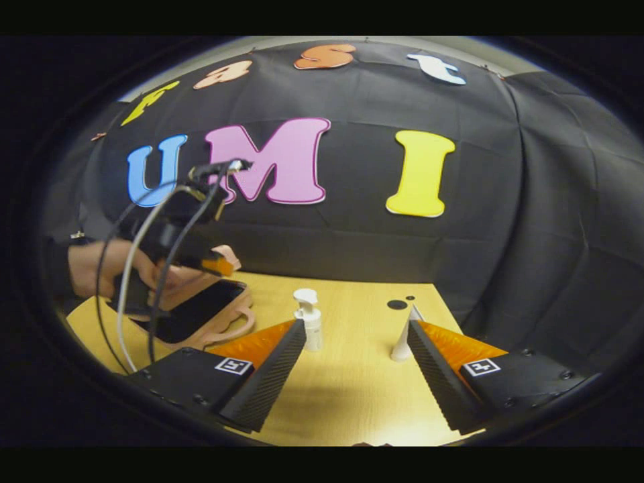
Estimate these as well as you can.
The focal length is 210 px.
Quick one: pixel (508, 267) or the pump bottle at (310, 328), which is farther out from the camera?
pixel (508, 267)
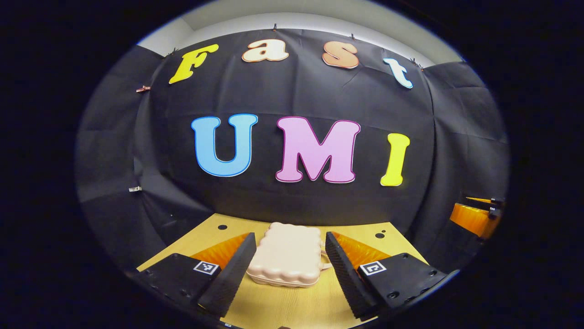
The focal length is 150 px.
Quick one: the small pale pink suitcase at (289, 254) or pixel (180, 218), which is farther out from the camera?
pixel (180, 218)
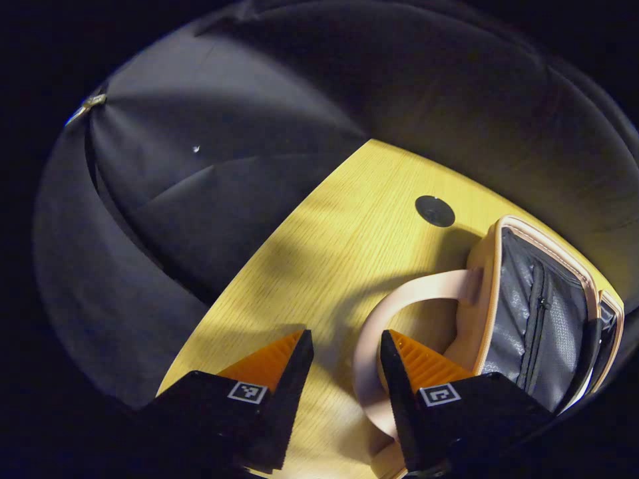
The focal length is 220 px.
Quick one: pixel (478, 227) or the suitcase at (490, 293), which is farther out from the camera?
pixel (478, 227)
